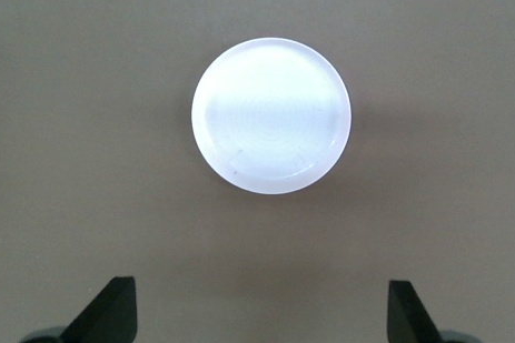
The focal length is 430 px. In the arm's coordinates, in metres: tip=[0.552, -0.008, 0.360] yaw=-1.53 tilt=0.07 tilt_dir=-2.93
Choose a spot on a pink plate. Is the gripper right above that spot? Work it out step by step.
Pink plate: pixel (270, 115)
Where the gripper would land: (278, 128)
Gap right in the picture ≈ -0.009 m
Gap up in the picture ≈ 0.015 m
Picture right, in the arm's axes = (cos(yaw), sin(yaw)) = (cos(-1.53), sin(-1.53)) = (0.041, -0.999)
Picture up, in the arm's axes = (-sin(yaw), cos(yaw)) = (0.999, 0.041)
Move = gap right × picture right + gap up × picture up = -0.009 × (0.041, -0.999) + 0.015 × (0.999, 0.041) = (0.015, 0.010) m
Target = tip + move = (0.552, -0.008) + (0.015, 0.010) = (0.567, 0.002) m
Length of the move = √(0.015² + 0.010²) = 0.018 m
Lined up (within 0.02 m)? 0.018 < 0.02, so yes
